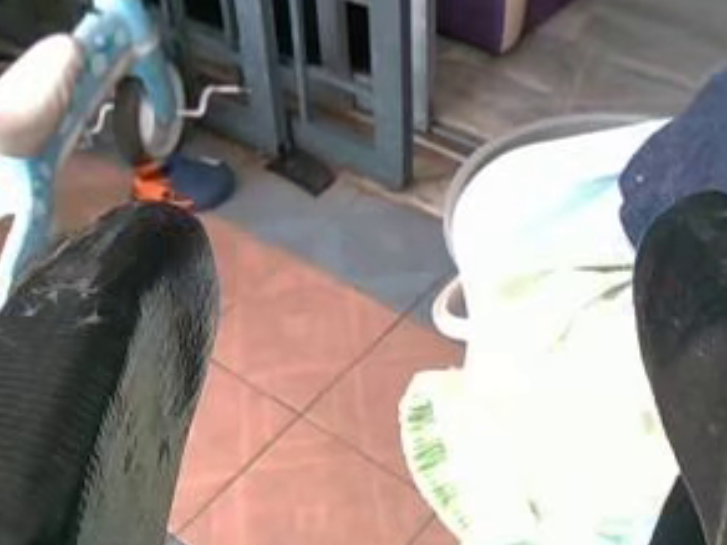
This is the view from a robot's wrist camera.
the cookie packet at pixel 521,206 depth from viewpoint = Not in view
the point at 461,496 distance from viewpoint = 28.0 cm
pale green-patterned cloth pixel = 536,434
